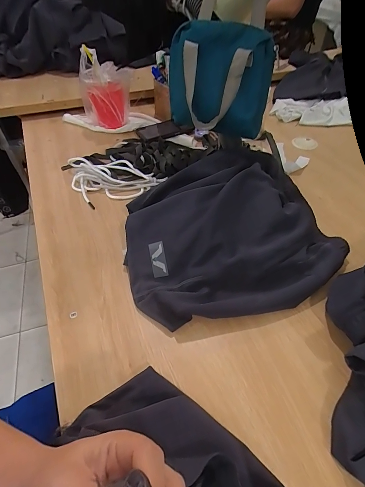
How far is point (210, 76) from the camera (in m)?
0.486
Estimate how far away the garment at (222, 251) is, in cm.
48.7
